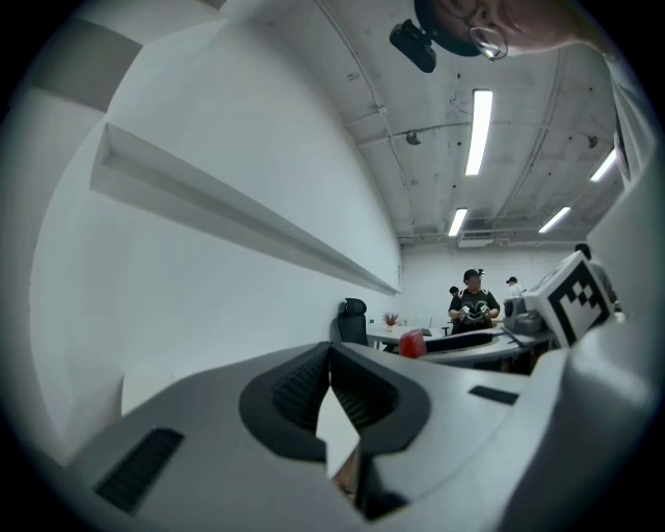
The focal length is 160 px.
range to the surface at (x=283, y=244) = 0.878 m
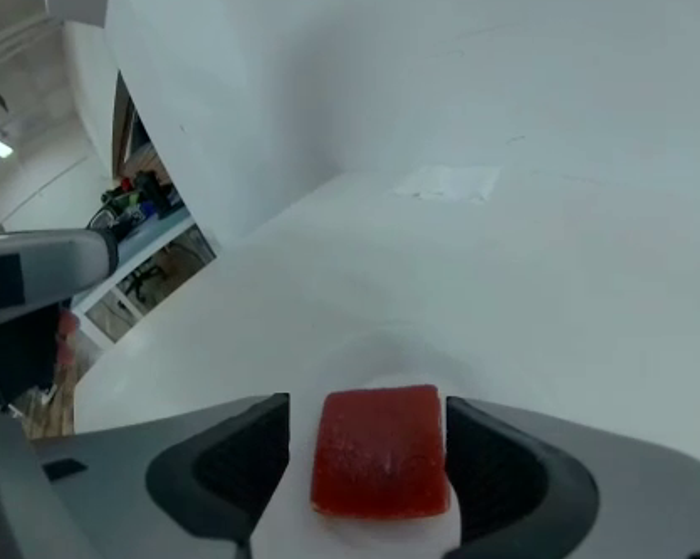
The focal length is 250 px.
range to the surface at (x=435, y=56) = 0.262 m
